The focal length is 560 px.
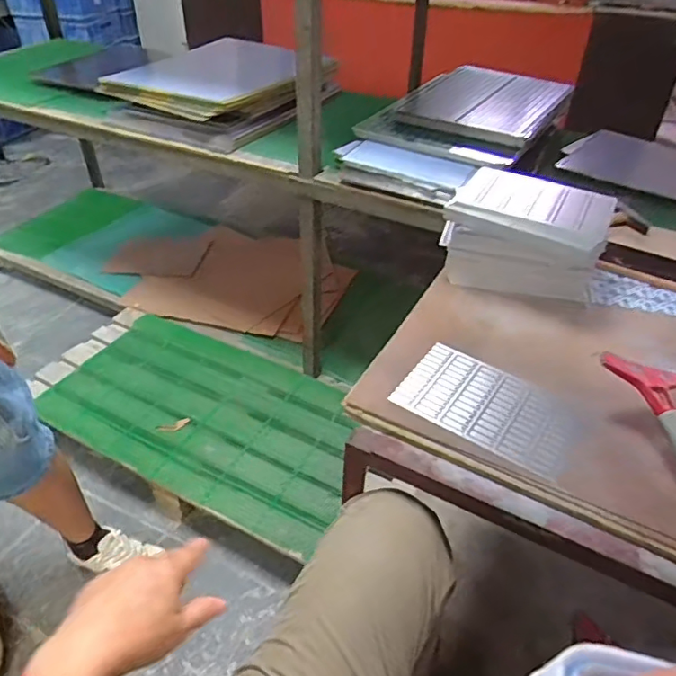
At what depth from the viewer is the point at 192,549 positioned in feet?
1.528

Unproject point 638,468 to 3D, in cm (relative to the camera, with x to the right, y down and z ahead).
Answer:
(30.5, 13.3, 56.5)

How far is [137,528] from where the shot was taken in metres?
1.339

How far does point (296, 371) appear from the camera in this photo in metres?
1.578

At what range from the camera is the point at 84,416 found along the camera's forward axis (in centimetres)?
145.4

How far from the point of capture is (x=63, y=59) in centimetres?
209.9

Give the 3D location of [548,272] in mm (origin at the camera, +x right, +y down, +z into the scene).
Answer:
(285, -88, 752)

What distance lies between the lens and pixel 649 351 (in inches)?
27.13

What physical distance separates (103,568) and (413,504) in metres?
0.875

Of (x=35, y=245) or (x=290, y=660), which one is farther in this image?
(x=35, y=245)

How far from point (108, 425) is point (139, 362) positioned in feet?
0.724

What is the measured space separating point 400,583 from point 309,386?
0.991m

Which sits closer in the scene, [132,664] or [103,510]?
[132,664]

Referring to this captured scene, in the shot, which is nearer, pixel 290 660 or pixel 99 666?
pixel 99 666

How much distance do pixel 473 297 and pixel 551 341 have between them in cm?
12.2

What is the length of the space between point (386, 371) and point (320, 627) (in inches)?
10.96

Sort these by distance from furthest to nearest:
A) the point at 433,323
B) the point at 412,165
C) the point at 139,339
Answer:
1. the point at 139,339
2. the point at 412,165
3. the point at 433,323

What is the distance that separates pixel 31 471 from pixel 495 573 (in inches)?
30.01

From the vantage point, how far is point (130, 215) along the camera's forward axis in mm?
2254

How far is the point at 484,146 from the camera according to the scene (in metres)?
1.179

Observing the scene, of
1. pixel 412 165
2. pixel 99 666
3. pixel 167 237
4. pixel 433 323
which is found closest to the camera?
pixel 99 666

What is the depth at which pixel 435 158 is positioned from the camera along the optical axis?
1.267 m

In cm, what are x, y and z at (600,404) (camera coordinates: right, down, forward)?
(30.7, 7.7, 65.2)
